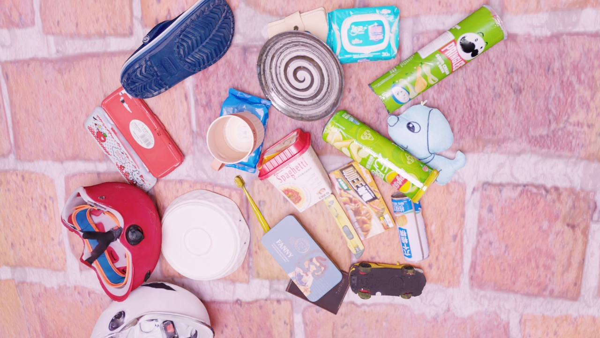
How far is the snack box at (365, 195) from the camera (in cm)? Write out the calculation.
Edges: (343, 165), (378, 233)
Real size across the line of sight ~ 15.3 cm
Size in the image = sqrt((378 - 343)**2 + (233 - 165)**2) = 76 px
Focal length ~ 430 px
Distance from the camera = focal length * real size / size in the image = 430 * 15.3 / 76 = 86.6 cm
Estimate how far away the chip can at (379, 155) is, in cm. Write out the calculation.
Edges: (328, 120), (427, 187)
Real size across the line of sight ~ 22.2 cm
Size in the image = sqrt((427 - 328)**2 + (187 - 120)**2) = 120 px
Distance from the camera = focal length * real size / size in the image = 430 * 22.2 / 120 = 79.5 cm
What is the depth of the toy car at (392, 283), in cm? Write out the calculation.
Edges: (349, 280), (426, 280)
Real size across the line of sight ~ 15.7 cm
Size in the image = 426 - 349 = 77 px
Distance from the camera = focal length * real size / size in the image = 430 * 15.7 / 77 = 87.7 cm
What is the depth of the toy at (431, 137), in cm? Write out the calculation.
Edges: (390, 114), (453, 175)
Real size across the line of sight ~ 16.3 cm
Size in the image = sqrt((453 - 390)**2 + (175 - 114)**2) = 88 px
Distance from the camera = focal length * real size / size in the image = 430 * 16.3 / 88 = 79.6 cm
